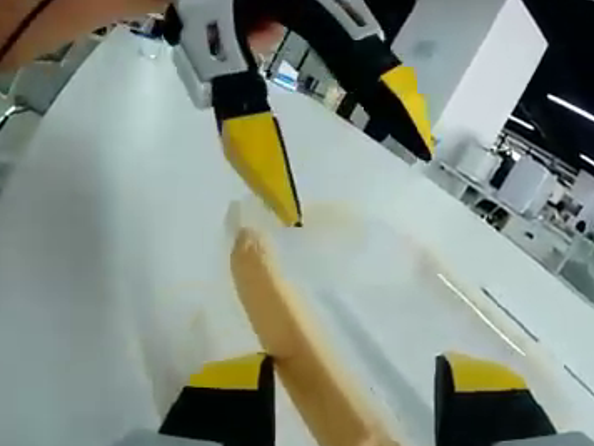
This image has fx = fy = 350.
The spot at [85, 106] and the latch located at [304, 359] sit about 457 millimetres from each other.
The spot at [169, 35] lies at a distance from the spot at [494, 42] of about 3536 millimetres.
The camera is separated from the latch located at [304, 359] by 115 millimetres.
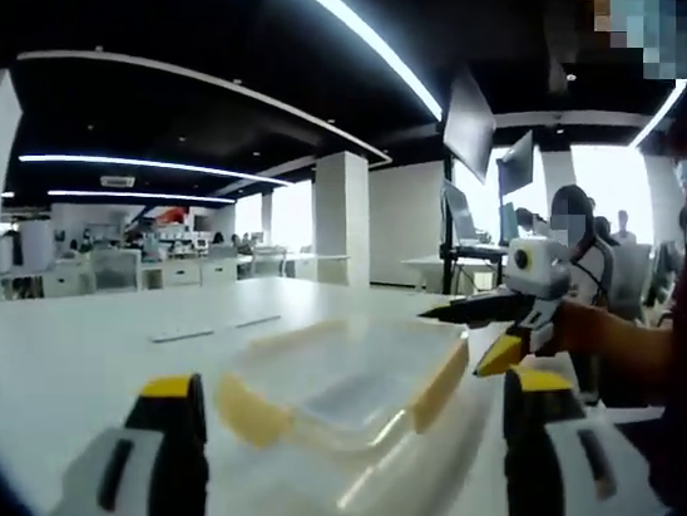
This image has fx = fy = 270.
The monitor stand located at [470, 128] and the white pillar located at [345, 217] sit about 3719 millimetres from each other.
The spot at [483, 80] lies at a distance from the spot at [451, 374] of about 3719 millimetres.
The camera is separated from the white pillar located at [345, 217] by 4534 millimetres.
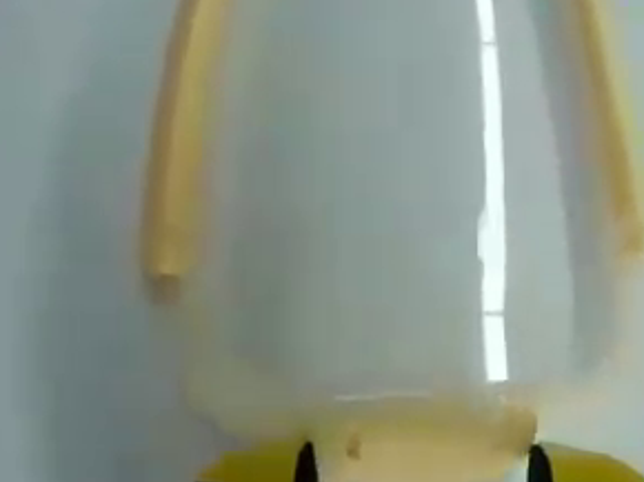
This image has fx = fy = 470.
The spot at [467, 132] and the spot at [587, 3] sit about 92 millimetres from each other.
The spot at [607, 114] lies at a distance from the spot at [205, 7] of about 169 millimetres.
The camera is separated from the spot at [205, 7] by 175 millimetres.
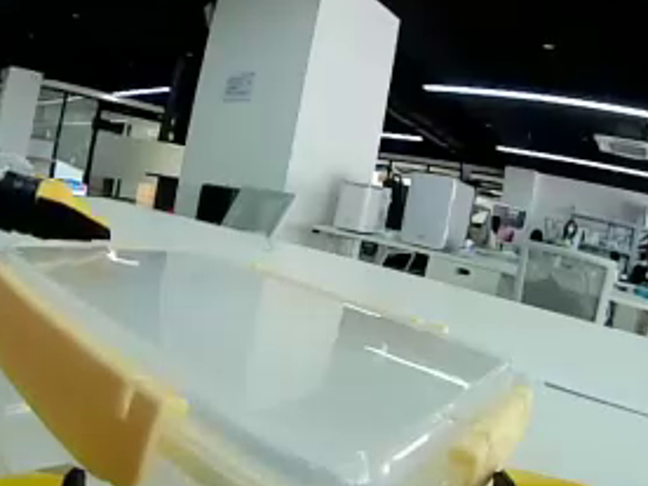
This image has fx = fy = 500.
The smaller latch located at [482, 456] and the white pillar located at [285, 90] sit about 3428 millimetres from each other.
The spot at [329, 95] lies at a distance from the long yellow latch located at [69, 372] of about 3506 millimetres.
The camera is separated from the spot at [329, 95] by 3442 millimetres.
